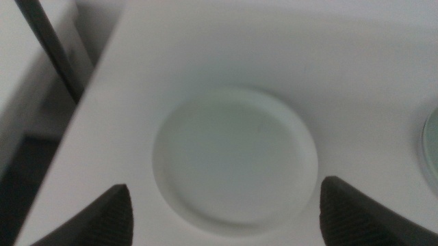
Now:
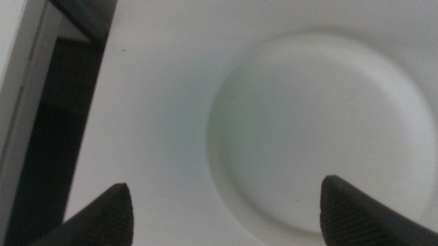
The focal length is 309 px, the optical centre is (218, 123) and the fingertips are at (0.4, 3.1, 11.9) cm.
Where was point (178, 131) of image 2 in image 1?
[134, 154]
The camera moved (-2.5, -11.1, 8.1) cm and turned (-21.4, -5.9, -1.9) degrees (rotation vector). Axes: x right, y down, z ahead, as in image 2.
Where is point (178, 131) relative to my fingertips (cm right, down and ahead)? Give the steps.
Same point in image 1: (134, 154)
Lens distortion: small
With the camera's turn undone = (134, 154) rotated by (21.4, 5.9, 1.9) degrees = (166, 34)
Disparity in y = 34 - 131 = -97 px
Pixels from centre = 34 - 123 = -89 px
Depth = (focal length · move down - pixels from centre · move ahead) / disparity = (309 · (-11.1) - (-89) · 8.1) / (-97) = (-3429.9 - (-720.9)) / (-97) = -2709 / (-97) = 27.9 cm
Right of the camera = (x - centre x) · depth / focal length = (178 - 218) · 27.9 / 309 = -3.6 cm
Down from the camera = (y - centre y) · depth / focal length = (131 - 123) · 27.9 / 309 = 0.7 cm
From the fingertips = (right, down, depth) - fingertips = (-3.6, 0.7, 27.9) - (0.4, 3.1, 11.9) = (-4.0, -2.4, 16.0) cm
If I closed now, would that point be between the fingertips? no
